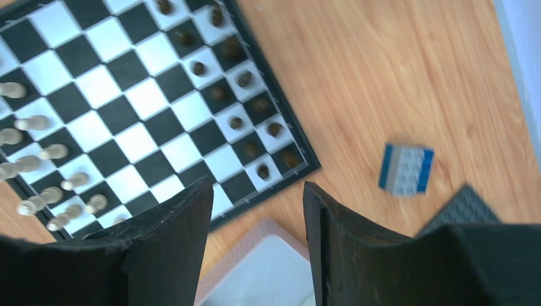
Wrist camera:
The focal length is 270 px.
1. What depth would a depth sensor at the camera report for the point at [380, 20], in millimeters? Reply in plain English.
Its depth is about 349 millimeters.
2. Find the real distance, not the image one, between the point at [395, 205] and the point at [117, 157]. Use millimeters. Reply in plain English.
About 379 millimeters.
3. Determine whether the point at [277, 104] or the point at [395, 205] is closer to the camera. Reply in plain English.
That's the point at [277, 104].
